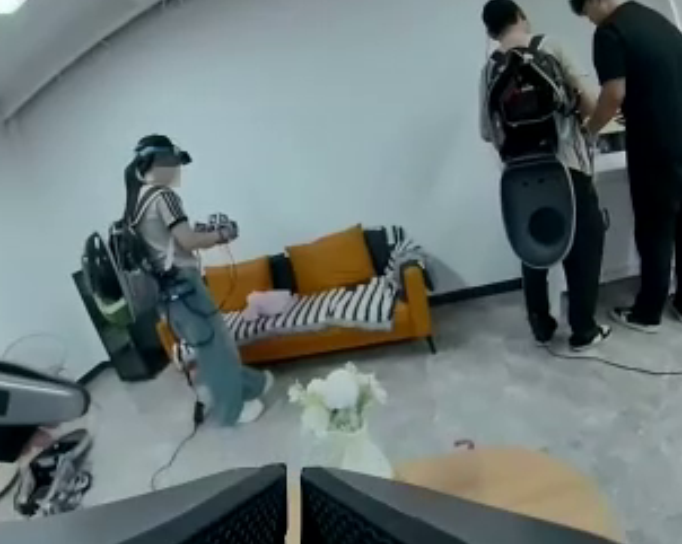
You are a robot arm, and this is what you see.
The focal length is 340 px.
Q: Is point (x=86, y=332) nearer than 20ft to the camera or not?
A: Yes.
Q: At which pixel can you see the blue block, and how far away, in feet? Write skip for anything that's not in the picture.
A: skip
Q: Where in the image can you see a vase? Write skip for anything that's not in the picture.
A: (x=348, y=450)
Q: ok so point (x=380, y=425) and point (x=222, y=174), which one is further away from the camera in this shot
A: Point (x=222, y=174).
